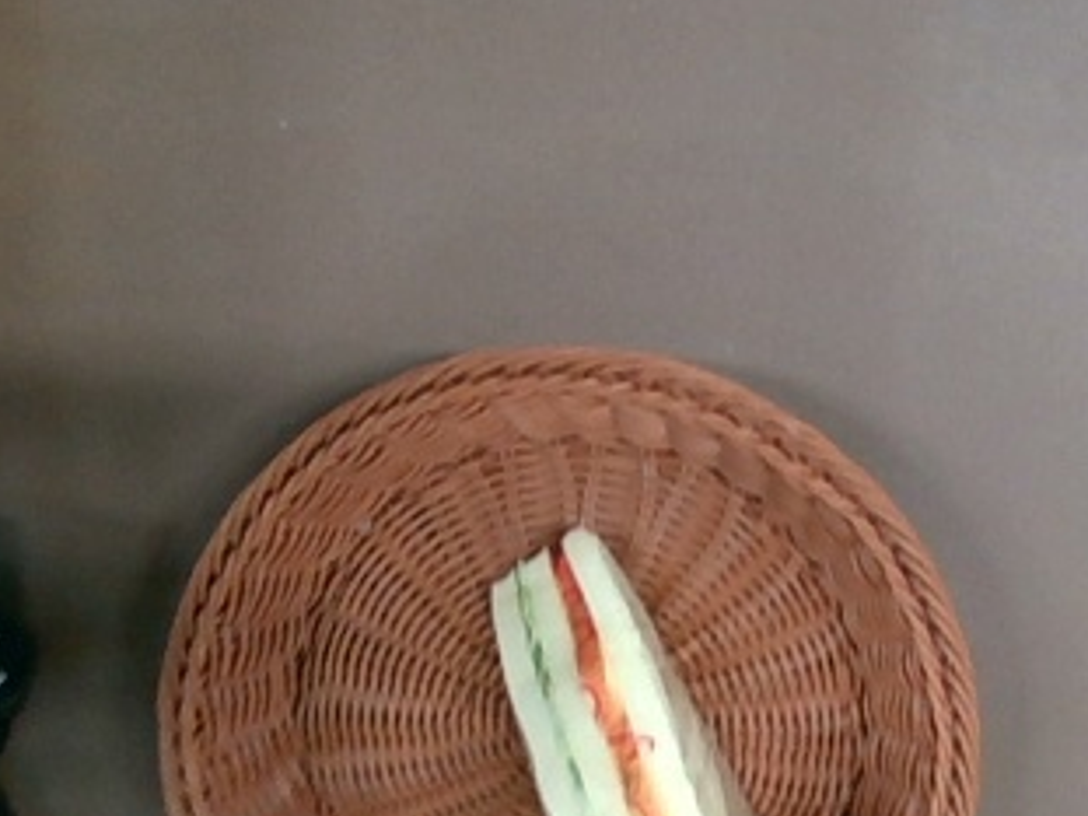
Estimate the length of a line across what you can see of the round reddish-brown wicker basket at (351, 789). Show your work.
Physical size ≈ 29.0 cm
Edges: (162, 735), (977, 735)
Size in the image = 977 − 162 = 815 px
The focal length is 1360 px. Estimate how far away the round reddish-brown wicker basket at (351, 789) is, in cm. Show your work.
Depth = focal length × physical size / size in the image = 1360 × 29.0 / 815 = 48.4 cm
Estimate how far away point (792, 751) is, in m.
0.525
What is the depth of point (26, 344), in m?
0.513
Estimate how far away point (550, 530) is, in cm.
50.7
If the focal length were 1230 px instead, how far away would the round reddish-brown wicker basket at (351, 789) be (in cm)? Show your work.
Depth = focal length × physical size / size in the image = 1230 × 29.0 / 815 = 43.8 cm
